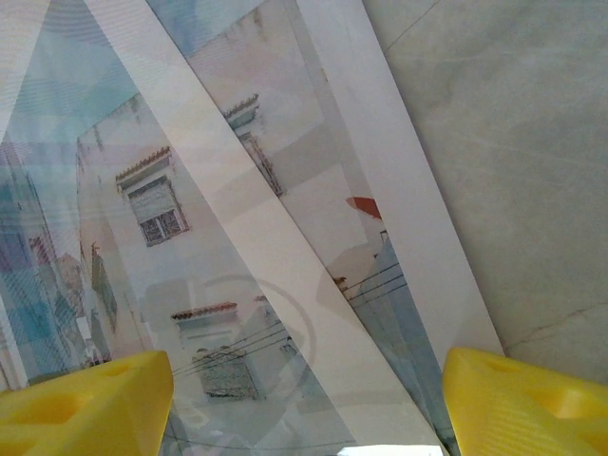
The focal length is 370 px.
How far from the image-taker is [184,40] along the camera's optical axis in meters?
0.126

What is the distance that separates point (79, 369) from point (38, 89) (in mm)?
147

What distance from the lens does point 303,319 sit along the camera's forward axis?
11.7 cm

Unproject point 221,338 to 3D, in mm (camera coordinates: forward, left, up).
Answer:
(138, 29, -40)

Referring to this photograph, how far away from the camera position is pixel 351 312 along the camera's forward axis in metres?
0.107

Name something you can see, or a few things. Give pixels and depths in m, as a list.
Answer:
- mat strips (276, 257): 0.119 m

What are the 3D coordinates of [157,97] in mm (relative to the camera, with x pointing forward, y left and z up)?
(137, 53, 49)

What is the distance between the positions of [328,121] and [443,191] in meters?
0.036

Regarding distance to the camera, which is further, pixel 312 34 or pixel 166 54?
pixel 166 54

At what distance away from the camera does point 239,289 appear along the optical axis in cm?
12.9

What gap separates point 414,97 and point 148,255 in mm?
119

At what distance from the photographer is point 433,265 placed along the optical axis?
0.304ft

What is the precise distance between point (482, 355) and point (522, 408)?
0.83 inches

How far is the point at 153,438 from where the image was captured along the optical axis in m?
0.084

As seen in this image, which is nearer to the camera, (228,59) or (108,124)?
(228,59)

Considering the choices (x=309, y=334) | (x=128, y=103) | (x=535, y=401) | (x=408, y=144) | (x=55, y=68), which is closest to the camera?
(x=535, y=401)

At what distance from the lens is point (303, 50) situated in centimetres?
10.3

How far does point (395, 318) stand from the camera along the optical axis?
0.100m
